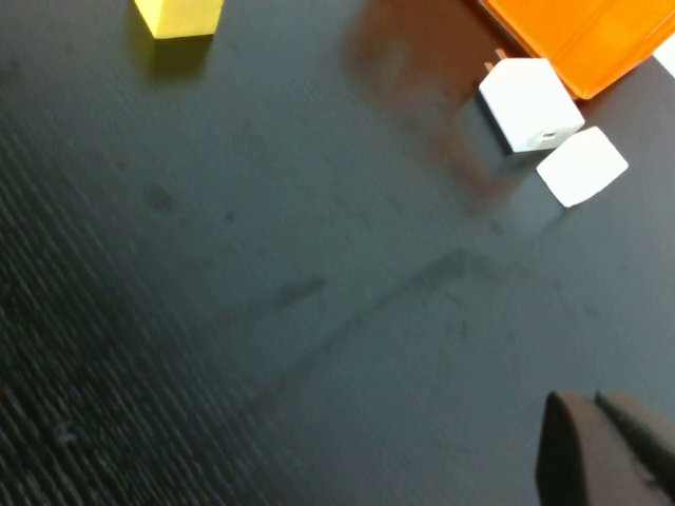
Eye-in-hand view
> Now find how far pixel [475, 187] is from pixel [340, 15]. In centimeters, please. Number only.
14.1
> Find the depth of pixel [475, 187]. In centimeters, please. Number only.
38.5
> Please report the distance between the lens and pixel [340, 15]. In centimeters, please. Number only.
41.1
